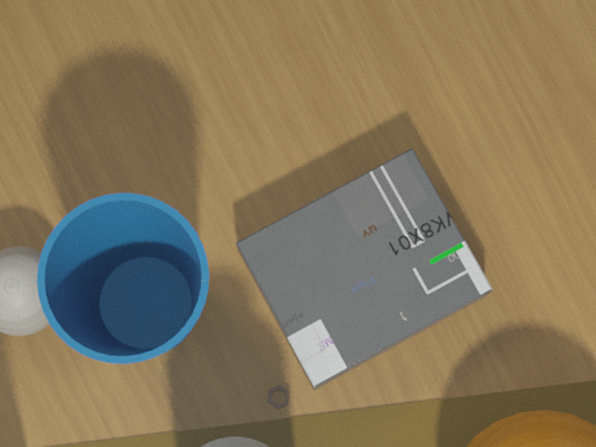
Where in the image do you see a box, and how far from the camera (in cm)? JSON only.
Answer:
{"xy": [363, 268], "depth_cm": 70.4}

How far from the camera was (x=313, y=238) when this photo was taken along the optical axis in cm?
70.6

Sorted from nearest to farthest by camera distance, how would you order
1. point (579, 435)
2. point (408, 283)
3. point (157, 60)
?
point (579, 435) → point (408, 283) → point (157, 60)

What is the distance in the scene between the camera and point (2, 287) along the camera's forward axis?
0.691m

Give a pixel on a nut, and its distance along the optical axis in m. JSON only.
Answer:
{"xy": [276, 389], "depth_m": 0.718}

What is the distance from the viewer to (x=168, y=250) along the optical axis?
0.704 m

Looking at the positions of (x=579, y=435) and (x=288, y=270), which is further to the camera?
(x=288, y=270)

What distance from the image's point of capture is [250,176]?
2.424 ft

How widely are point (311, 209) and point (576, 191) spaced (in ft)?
0.416

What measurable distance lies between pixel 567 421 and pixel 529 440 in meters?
0.022

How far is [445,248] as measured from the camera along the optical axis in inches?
27.76

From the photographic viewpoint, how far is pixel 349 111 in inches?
29.28

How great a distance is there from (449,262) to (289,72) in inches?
4.75

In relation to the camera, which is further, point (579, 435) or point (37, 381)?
point (37, 381)

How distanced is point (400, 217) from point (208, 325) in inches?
4.01

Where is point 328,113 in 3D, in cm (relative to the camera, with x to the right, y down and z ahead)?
(1.4, -5.1, 74.3)

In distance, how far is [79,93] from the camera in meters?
0.745

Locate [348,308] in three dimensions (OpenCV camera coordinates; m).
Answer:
(0.022, 0.037, 0.701)

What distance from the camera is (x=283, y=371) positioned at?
2.378 ft
